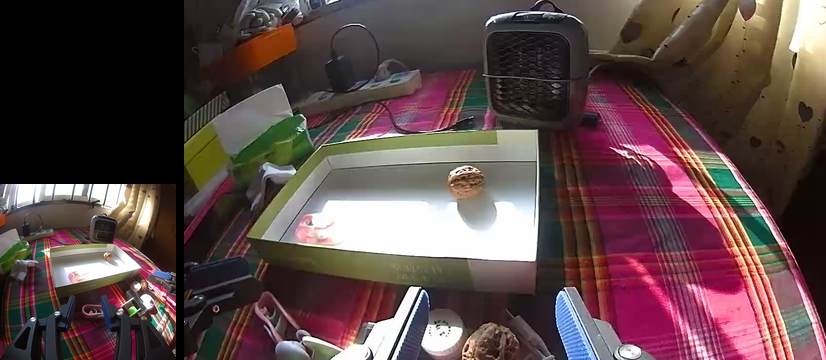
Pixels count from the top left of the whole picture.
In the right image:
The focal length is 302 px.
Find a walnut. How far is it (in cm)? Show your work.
Location: (465, 182)
Edges: (448, 188), (483, 175)
Apparent size = sqrt((483 - 448)^2 + (188 - 175)^2) = 37 px
Actual size: about 3.0 cm
Depth = focal length * actual size / apparent size = 302 * 3.0 / 37 = 24.5 cm
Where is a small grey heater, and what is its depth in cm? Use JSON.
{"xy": [536, 70], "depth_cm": 27.9}
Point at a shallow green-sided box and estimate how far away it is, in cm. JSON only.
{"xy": [375, 265], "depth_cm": 18.4}
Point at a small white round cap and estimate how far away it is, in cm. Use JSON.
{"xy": [445, 333], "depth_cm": 15.2}
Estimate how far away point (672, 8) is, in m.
0.37
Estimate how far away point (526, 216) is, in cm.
23.1
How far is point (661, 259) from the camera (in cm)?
19.0
